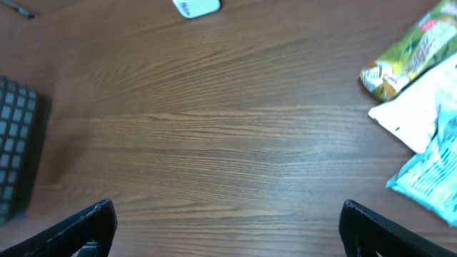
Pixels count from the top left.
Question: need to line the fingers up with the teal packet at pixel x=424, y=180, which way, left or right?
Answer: Right.

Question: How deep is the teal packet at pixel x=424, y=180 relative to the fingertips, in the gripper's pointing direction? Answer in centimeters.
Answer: 13.7 cm.

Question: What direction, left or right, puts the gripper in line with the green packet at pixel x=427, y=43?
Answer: Looks like right.

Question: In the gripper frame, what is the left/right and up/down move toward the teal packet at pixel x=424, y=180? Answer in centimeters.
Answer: To line the gripper up with the teal packet at pixel x=424, y=180 in its own frame, it should move 21.9 cm right and 8.8 cm down.

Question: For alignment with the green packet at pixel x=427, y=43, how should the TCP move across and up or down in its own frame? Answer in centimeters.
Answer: The gripper should go 23.8 cm right and 4.8 cm up.

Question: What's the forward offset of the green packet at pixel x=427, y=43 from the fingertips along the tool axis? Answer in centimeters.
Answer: 22.0 cm forward.

